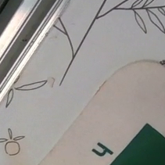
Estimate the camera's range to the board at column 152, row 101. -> roughly 114 mm
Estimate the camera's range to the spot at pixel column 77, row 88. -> roughly 117 mm
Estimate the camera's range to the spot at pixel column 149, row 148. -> roughly 116 mm
